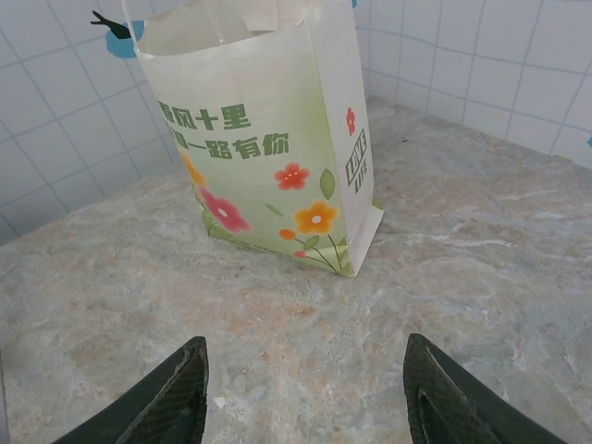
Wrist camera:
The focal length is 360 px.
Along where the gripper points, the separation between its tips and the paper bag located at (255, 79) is 19 cm.
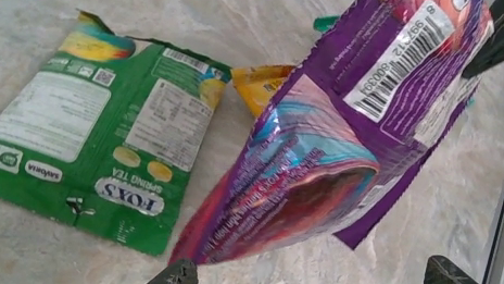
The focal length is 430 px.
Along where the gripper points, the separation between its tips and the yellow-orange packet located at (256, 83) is 27 cm.
